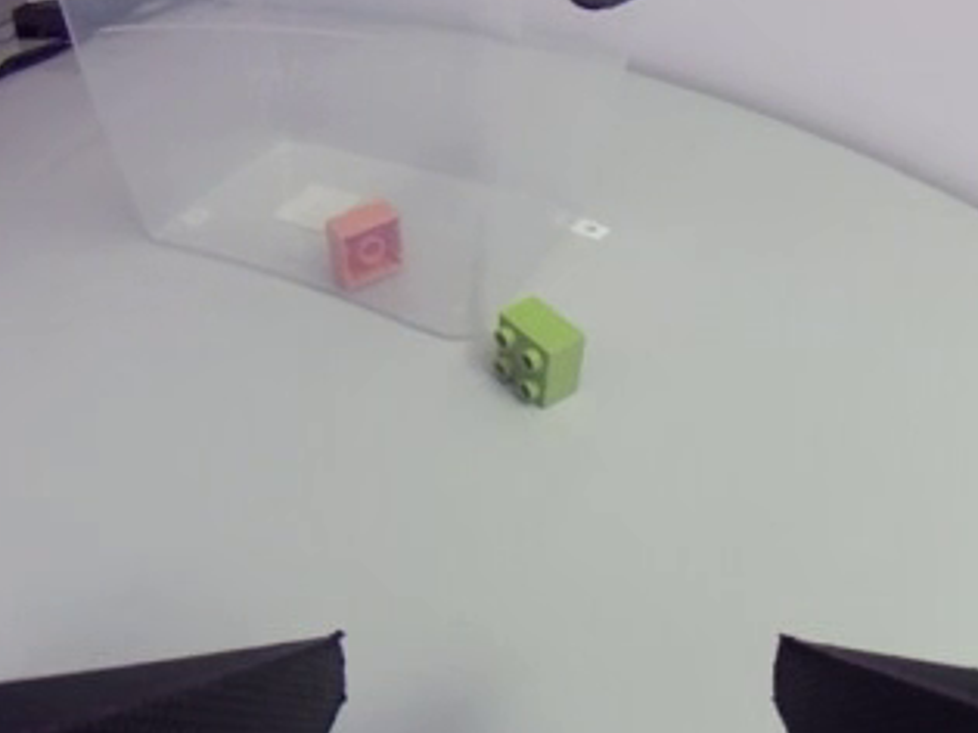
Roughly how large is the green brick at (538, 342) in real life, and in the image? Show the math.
Real size ~ 4.3 cm
Edges: (538, 299), (538, 405)
Apparent size = 405 - 299 = 106 px
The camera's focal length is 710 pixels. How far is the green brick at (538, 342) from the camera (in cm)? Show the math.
Depth = focal length * real size / apparent size = 710 * 4.3 / 106 = 28.8 cm
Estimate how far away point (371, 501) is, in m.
0.252
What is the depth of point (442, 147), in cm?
23.0
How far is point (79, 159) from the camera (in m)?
0.416
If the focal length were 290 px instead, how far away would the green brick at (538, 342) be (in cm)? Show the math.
Depth = focal length * real size / apparent size = 290 * 4.3 / 106 = 11.8 cm
